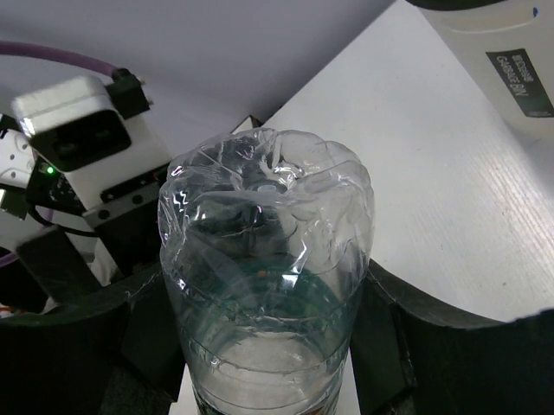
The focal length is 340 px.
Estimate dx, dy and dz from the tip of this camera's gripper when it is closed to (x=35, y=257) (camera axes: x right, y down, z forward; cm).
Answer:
(-12.0, 0.7, 2.1)

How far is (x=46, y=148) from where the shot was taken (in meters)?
0.17

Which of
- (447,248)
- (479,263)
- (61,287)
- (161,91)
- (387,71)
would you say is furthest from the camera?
(161,91)

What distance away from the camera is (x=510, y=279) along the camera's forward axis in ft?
1.17

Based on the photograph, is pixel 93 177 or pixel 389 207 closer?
pixel 93 177

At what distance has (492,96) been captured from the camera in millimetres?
332

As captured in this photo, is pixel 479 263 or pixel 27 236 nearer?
pixel 27 236

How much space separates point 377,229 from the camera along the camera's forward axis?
48.8 cm

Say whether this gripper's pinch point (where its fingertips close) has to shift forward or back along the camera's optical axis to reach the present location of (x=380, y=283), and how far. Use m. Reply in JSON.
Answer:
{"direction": "back", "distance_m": 0.054}

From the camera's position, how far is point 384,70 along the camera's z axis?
568 mm

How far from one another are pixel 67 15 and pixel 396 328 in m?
0.70

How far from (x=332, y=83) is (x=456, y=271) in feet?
1.37

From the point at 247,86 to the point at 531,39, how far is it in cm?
57.7

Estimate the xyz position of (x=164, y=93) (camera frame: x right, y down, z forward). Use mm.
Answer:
(-250, -232, 704)

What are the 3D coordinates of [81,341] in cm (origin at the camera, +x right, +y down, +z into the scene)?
(-3.7, 2.5, 6.2)

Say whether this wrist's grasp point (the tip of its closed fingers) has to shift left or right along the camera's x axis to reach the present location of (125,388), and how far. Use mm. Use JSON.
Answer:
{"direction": "left", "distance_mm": 32}

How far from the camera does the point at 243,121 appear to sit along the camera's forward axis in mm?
805

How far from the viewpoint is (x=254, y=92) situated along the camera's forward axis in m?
0.74

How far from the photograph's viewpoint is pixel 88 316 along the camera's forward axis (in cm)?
6.9

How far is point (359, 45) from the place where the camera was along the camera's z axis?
629mm

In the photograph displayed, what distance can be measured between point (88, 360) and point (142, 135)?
15.8 centimetres

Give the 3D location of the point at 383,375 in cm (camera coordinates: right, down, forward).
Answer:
(2.4, 4.2, 8.3)

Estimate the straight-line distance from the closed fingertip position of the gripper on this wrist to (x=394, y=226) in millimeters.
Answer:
359

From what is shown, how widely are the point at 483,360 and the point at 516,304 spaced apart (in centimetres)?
37.6

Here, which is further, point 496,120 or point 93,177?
point 496,120

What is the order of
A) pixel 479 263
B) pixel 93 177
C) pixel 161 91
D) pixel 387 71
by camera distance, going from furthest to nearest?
1. pixel 161 91
2. pixel 387 71
3. pixel 479 263
4. pixel 93 177

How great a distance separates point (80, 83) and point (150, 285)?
125 millimetres
